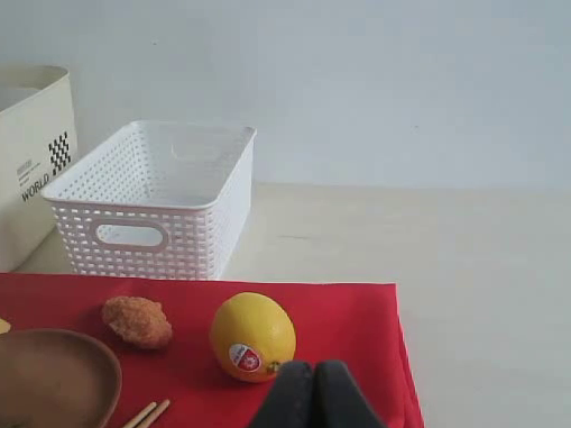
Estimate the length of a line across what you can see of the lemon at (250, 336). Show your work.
Actual size ≈ 5.7 cm
Endpoints: (218, 361), (285, 310)
Size in the image = √((285 - 218)² + (361 - 310)²) = 84 px
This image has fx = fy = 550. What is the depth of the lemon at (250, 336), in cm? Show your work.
Depth = focal length × actual size / size in the image = 550 × 5.7 / 84 = 37.3 cm
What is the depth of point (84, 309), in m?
0.45
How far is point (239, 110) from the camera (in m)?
0.66
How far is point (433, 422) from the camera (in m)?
0.37
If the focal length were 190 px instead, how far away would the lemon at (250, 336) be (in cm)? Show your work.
Depth = focal length × actual size / size in the image = 190 × 5.7 / 84 = 12.9 cm
